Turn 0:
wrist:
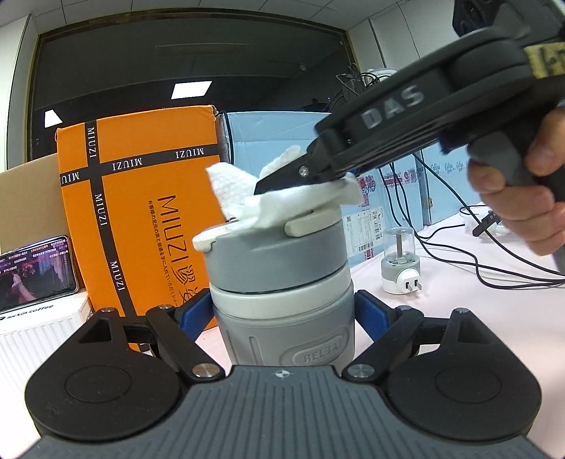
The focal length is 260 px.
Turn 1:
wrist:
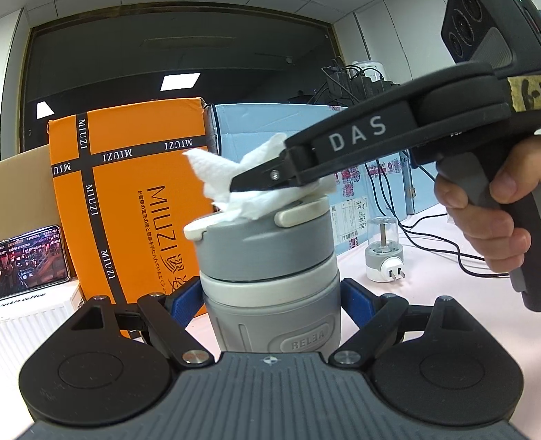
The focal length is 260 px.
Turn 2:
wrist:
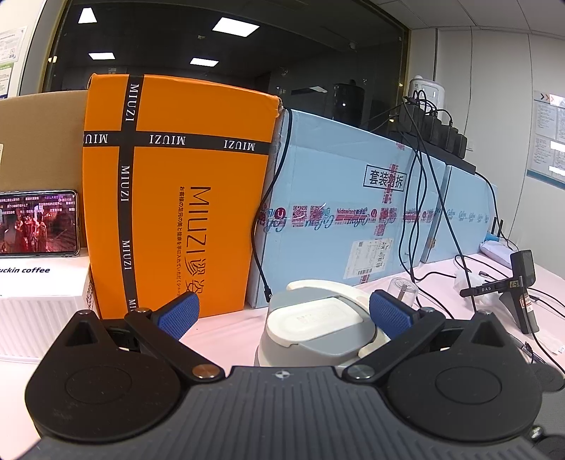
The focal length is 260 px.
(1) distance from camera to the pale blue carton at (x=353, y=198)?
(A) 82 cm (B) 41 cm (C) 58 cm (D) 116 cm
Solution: B
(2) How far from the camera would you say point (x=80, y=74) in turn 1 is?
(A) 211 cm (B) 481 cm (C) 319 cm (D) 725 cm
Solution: A
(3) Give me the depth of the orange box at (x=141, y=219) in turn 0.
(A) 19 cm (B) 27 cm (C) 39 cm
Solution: B
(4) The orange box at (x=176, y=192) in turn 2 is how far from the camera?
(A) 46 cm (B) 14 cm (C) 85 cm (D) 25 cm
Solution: D
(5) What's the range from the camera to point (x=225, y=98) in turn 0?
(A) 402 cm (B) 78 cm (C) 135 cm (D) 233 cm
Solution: A
